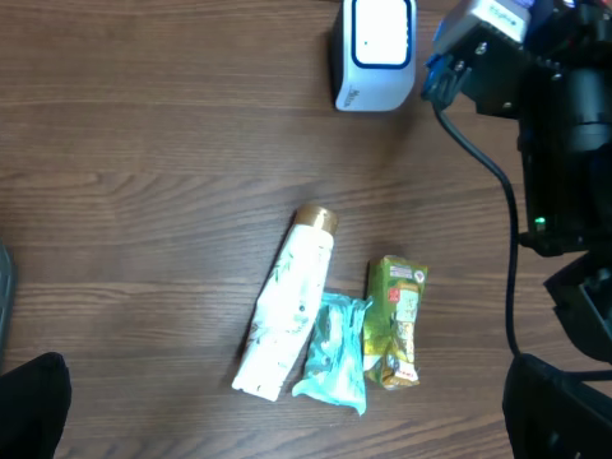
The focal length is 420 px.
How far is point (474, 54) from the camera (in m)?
0.26
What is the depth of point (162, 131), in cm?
48.8
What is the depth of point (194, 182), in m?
0.48
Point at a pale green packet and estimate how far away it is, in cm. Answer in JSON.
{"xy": [333, 383], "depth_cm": 42.5}
